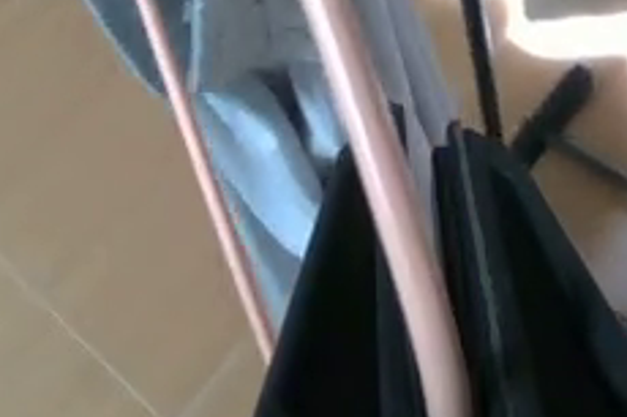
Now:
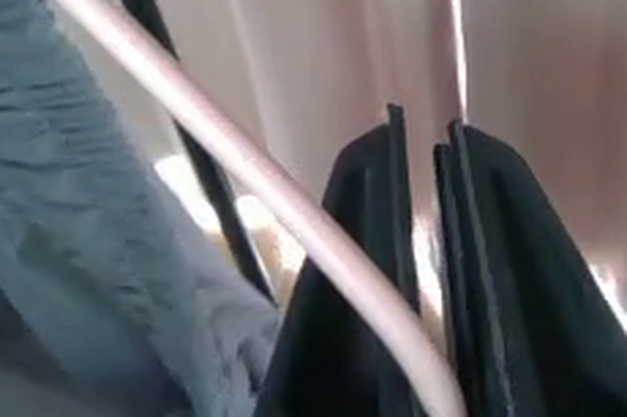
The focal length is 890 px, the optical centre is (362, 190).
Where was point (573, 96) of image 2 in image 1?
out of view
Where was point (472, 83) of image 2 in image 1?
out of view
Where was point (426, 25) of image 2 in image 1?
out of view
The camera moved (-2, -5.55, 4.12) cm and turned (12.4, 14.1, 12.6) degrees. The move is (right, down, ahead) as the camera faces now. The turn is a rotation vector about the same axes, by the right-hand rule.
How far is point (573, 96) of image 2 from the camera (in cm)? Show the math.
Match in image 1: out of view, so can't triangulate
Depth by eye ≈ 85.7 cm
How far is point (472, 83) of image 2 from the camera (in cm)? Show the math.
Match in image 1: out of view, so can't triangulate
Depth by eye ≈ 87.3 cm
